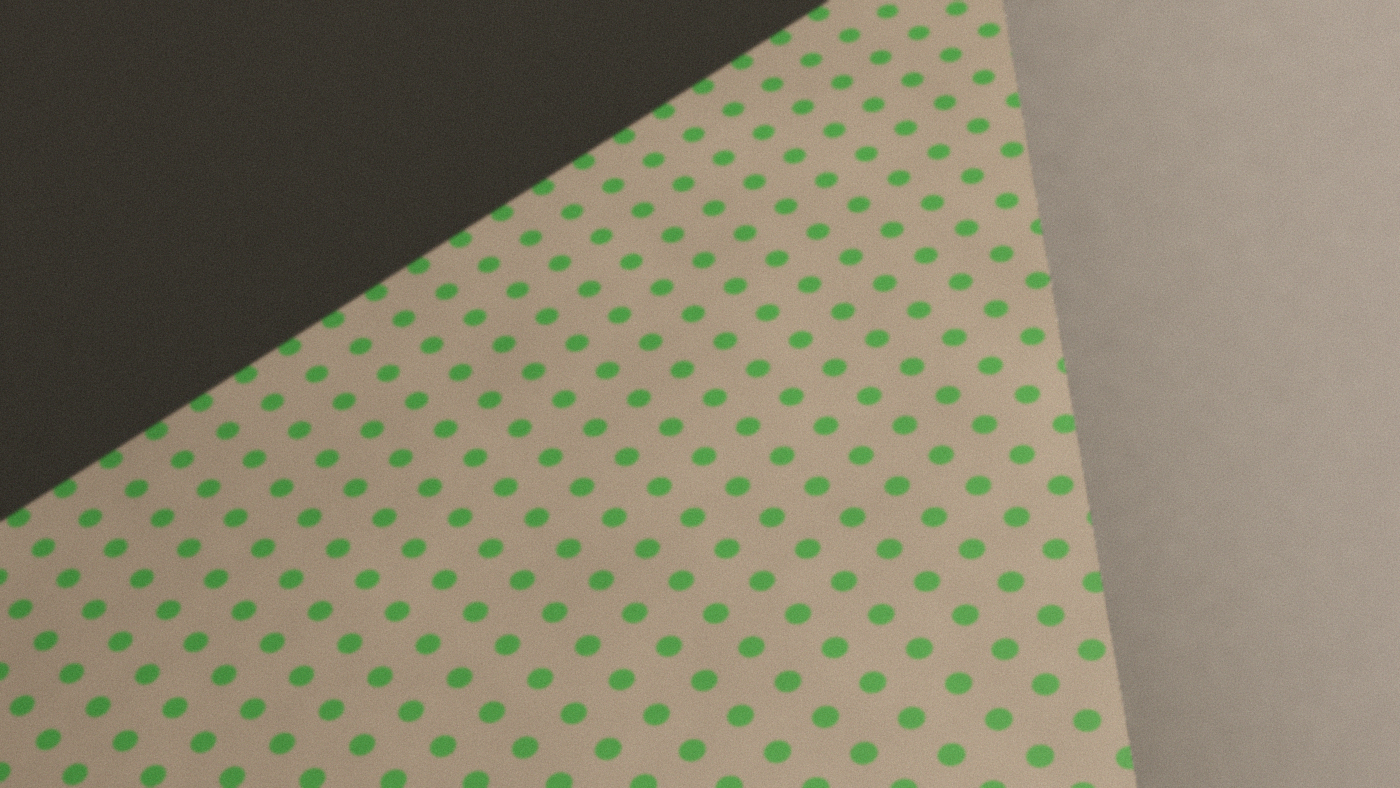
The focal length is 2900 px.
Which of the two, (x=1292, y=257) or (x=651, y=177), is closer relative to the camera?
(x=1292, y=257)

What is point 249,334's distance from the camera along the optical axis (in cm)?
103.1

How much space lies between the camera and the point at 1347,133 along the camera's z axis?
9.34 inches

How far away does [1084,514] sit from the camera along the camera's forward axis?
92.7cm

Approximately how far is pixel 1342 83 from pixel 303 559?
76.4cm

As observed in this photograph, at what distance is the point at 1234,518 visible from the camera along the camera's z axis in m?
0.27

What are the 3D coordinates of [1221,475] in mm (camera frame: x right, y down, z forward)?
(48, 8, 269)

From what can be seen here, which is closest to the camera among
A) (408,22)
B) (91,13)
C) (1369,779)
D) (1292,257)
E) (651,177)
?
(1292,257)

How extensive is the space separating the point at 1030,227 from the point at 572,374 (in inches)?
6.65

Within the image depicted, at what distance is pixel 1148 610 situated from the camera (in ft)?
0.96

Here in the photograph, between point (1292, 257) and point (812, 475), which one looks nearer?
point (1292, 257)

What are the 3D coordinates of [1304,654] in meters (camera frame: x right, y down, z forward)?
(0.059, 0.025, 0.282)

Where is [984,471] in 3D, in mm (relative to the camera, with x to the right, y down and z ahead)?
(93, 25, 946)

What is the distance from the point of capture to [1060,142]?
0.26 m

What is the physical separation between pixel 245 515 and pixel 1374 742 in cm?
73.4

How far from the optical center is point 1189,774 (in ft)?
1.01

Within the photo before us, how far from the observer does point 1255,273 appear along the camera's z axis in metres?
0.25

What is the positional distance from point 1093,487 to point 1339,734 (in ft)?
0.11

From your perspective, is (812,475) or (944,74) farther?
(944,74)

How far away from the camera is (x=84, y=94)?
932mm

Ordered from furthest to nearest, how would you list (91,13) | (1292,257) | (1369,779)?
(91,13) → (1369,779) → (1292,257)
